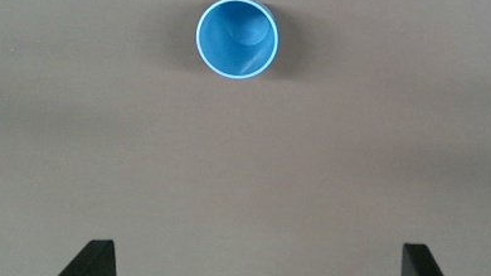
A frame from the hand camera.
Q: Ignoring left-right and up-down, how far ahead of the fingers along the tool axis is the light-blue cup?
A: 16.2 inches.
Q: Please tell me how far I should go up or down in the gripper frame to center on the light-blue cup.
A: Up: 2.6 inches.
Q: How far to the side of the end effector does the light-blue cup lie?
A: Left: 2.1 inches.
